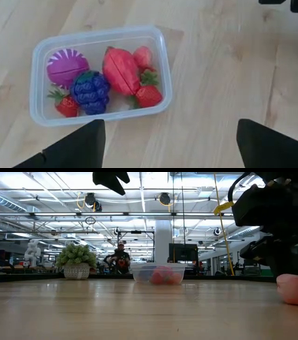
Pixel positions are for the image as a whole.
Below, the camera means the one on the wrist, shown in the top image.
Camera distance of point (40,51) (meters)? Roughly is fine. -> approximately 0.34 meters
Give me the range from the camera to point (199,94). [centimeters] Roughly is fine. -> approximately 36 centimeters
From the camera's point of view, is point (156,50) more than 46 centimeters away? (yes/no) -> no
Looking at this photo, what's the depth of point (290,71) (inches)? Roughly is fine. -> approximately 14 inches
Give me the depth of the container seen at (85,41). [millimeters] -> approximately 346 millimeters
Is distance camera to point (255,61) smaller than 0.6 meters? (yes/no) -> yes
